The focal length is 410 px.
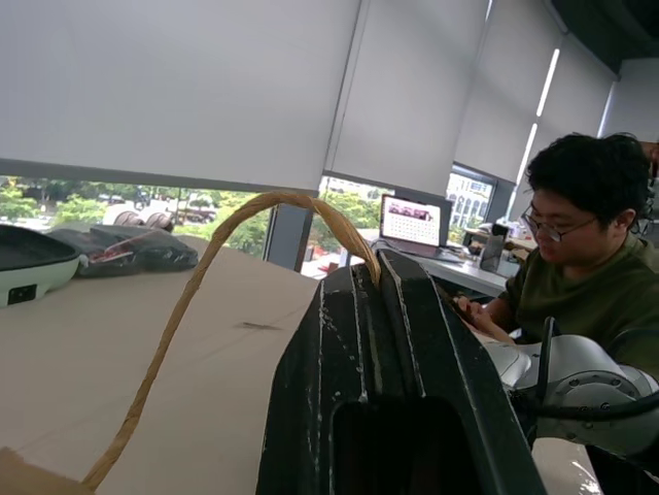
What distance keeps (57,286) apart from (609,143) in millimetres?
931

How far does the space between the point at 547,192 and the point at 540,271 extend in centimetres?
20.7

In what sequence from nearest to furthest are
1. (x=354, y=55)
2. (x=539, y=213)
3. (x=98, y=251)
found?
(x=98, y=251)
(x=539, y=213)
(x=354, y=55)

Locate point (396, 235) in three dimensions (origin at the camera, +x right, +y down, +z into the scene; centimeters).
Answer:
(25.6, -5.0, 156.3)

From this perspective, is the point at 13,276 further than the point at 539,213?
No

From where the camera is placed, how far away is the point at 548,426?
27.0 centimetres

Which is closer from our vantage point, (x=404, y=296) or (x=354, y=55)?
(x=404, y=296)

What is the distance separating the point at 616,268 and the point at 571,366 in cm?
70.7

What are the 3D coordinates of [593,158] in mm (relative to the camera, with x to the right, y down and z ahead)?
(495, -170, 755)

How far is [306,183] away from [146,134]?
0.67 m

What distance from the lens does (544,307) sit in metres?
0.90

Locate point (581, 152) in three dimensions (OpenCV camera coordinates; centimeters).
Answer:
(47.6, -18.3, 76.3)

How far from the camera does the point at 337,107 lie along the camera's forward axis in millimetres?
1515

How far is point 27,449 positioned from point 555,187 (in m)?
0.86

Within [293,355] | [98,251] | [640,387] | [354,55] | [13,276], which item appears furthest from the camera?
[354,55]

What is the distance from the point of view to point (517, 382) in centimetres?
28.0

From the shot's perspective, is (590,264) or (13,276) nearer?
(13,276)

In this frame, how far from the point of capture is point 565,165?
77.3cm

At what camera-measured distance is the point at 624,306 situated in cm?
80.8

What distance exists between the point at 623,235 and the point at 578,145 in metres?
0.21

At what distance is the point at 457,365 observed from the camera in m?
0.06

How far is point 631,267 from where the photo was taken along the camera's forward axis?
2.690 feet

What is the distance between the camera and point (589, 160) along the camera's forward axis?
0.76 metres
